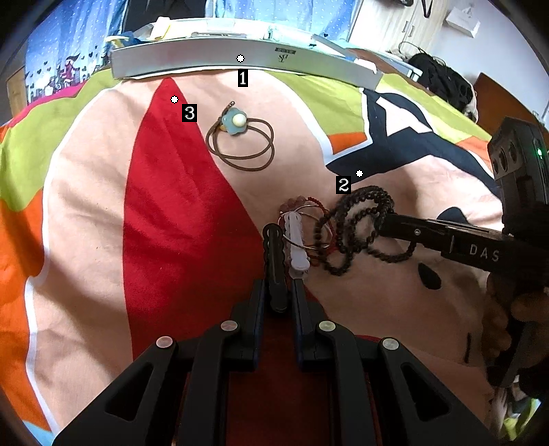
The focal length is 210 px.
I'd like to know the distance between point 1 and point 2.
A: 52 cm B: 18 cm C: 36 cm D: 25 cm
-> B: 18 cm
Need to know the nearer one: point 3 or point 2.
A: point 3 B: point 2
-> A: point 3
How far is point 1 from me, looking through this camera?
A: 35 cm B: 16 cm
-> B: 16 cm
